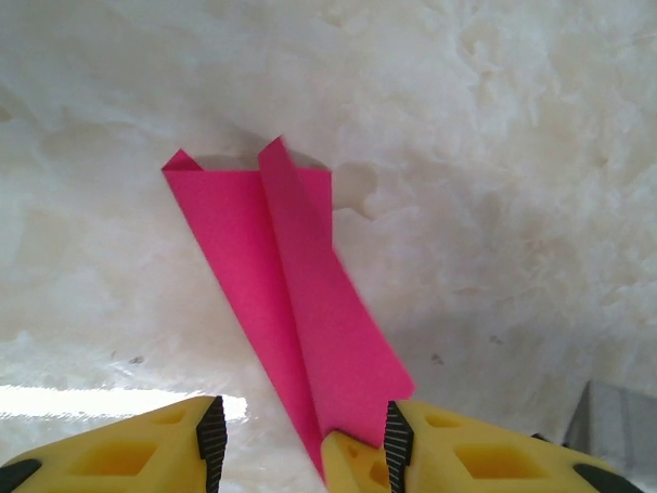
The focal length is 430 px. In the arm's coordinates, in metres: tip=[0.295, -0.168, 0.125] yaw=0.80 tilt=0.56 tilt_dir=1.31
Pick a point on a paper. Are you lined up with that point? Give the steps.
Paper: at (260, 224)
Where the gripper would land: (185, 297)
Offset right in the picture ~ 0.034 m
Offset up in the picture ~ 0.032 m
Picture right, in the arm's axes = (cos(yaw), sin(yaw)) = (cos(0.80), sin(0.80)) = (0.697, 0.717)
Picture up, in the arm's axes = (-sin(yaw), cos(yaw)) = (-0.717, 0.697)
Move = offset right * picture right + offset up * picture up = 0.034 * (0.697, 0.717) + 0.032 * (-0.717, 0.697) = (0.001, 0.047) m
New position = tip + move = (0.295, -0.168) + (0.001, 0.047) = (0.296, -0.121) m
Distance to move = sqrt(0.001**2 + 0.047**2) = 0.047 m
Lined up (within 0.02 m)? 0.047 >= 0.02, so no
